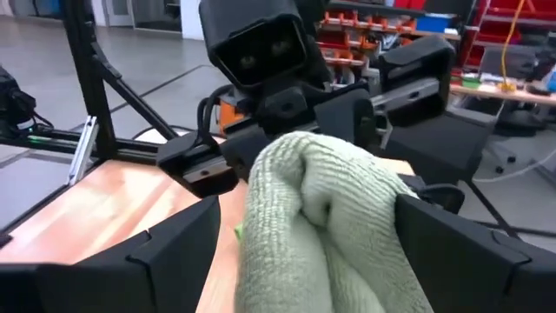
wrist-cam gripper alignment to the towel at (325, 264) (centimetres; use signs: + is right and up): (+0.6, -1.5)
